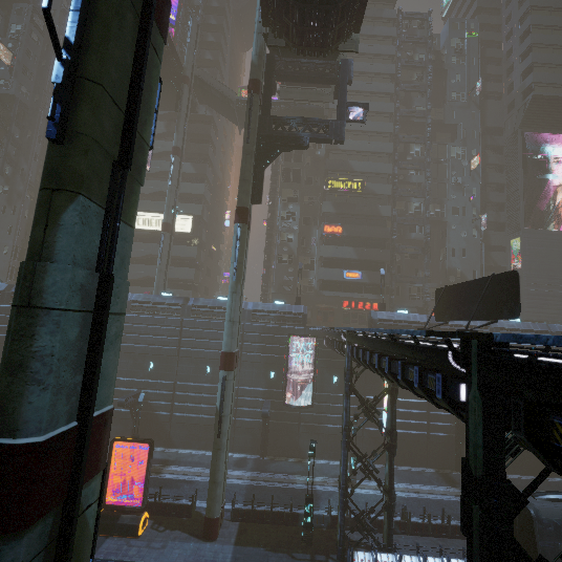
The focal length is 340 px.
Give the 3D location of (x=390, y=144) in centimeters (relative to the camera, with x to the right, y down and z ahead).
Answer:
(1503, -1877, 4517)

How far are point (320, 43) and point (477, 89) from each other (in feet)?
144

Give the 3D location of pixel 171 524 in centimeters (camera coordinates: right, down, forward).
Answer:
(-639, 1426, 2012)

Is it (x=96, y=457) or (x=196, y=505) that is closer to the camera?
(x=96, y=457)

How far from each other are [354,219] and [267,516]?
112ft

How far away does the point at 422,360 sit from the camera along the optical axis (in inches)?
341

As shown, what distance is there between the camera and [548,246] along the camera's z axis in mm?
44463

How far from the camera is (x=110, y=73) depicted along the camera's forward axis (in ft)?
18.4

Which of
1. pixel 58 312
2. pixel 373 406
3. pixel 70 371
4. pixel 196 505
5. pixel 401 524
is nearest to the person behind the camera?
pixel 58 312

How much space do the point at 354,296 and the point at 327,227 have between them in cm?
969

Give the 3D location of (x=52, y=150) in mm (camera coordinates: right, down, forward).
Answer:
(-3476, -2002, 5167)

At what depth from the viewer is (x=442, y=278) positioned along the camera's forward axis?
1858 inches

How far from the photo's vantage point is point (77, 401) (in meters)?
5.46

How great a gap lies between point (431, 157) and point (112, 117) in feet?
168

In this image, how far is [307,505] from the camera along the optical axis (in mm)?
19468

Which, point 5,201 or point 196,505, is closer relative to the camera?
point 196,505

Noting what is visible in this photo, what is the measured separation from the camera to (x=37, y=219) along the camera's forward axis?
5.05 m

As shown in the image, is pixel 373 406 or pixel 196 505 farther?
pixel 196 505

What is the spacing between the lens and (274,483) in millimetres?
25993

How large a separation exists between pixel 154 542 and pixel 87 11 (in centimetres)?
2284

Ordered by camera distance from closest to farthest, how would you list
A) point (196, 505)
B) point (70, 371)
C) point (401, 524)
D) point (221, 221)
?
1. point (70, 371)
2. point (401, 524)
3. point (196, 505)
4. point (221, 221)

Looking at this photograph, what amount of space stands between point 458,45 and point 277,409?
58.8 meters

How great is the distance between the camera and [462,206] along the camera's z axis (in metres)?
47.0
